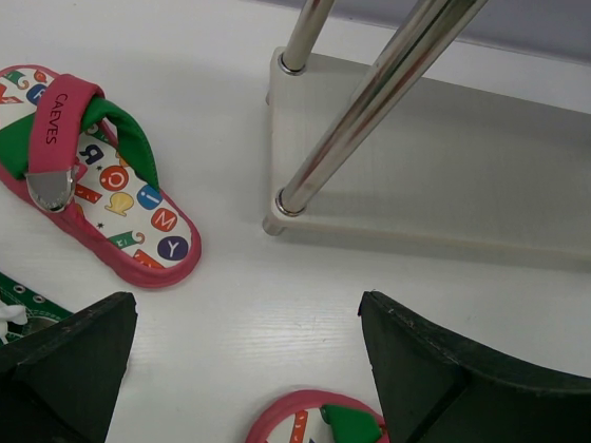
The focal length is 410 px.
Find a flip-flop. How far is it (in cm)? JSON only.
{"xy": [45, 140], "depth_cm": 33.3}
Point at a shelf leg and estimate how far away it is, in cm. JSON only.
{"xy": [437, 19], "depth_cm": 17.9}
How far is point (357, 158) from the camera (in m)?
0.420
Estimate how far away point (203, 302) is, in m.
0.404
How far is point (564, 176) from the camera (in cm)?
49.3
